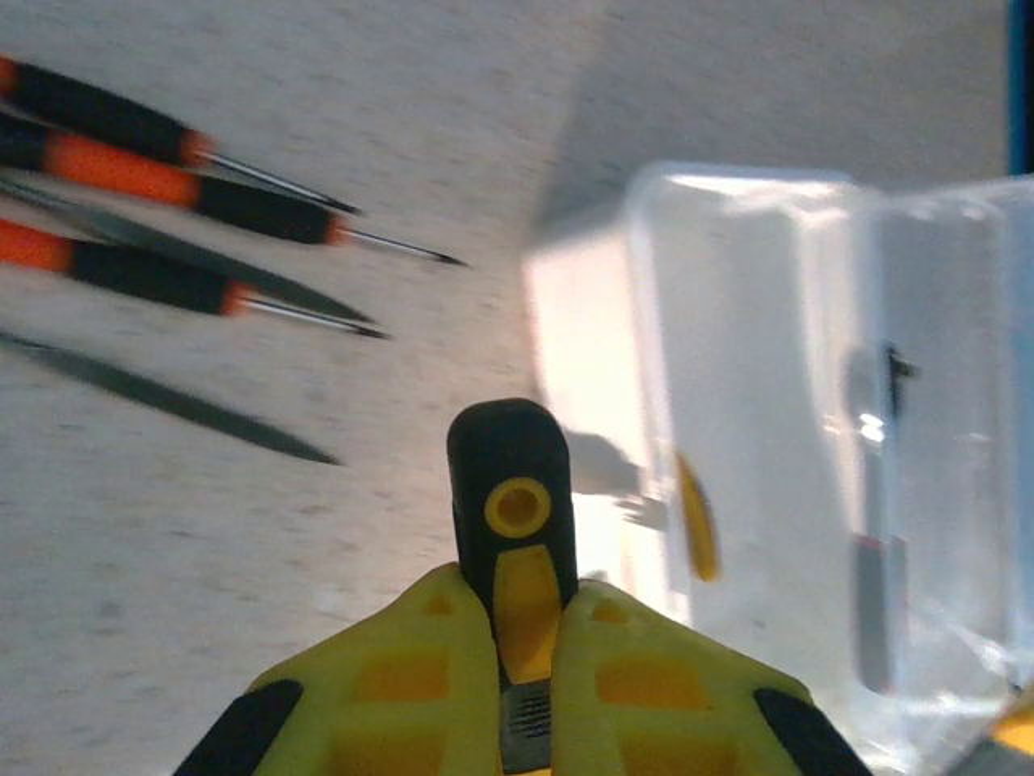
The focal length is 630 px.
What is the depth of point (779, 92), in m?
0.364
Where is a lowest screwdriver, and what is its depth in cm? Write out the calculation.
Position in the image: (126, 270)
Opposite edges: (186, 310), (197, 267)
Apparent size = sqrt((197 - 186)**2 + (310 - 267)**2) = 44 px
True size ~ 1.3 cm
Distance = focal length * true size / apparent size = 630 * 1.3 / 44 = 18.6 cm
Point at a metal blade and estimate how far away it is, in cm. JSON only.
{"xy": [131, 387], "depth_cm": 18.1}
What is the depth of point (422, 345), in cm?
23.5
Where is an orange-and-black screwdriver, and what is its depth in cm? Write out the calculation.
Position in the image: (62, 101)
Opposite edges: (170, 162), (183, 124)
Apparent size = sqrt((183 - 170)**2 + (162 - 124)**2) = 40 px
True size ~ 1.1 cm
Distance = focal length * true size / apparent size = 630 * 1.1 / 40 = 17.3 cm
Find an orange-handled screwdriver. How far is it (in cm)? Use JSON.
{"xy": [34, 146], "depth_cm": 15.7}
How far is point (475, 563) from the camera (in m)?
0.083
